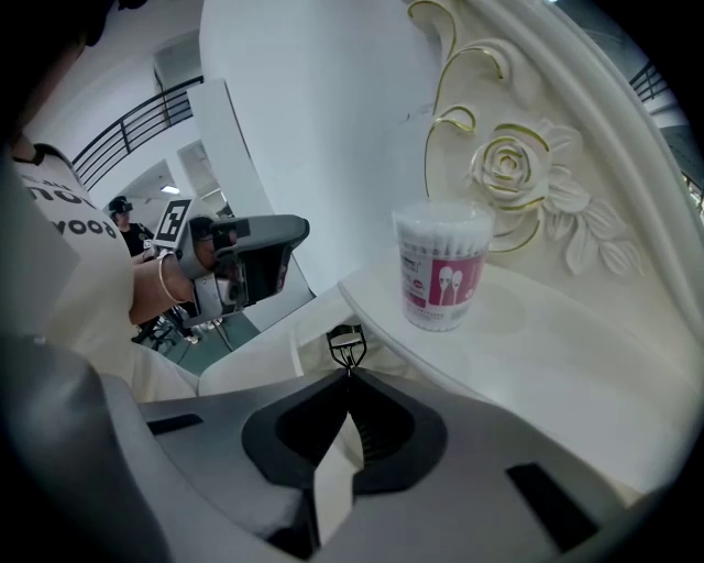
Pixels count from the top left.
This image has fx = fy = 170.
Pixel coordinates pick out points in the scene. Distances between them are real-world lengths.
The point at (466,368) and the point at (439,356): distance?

About 0.019 metres.

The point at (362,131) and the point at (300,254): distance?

About 0.908 metres.

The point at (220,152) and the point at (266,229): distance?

About 1.189 metres.

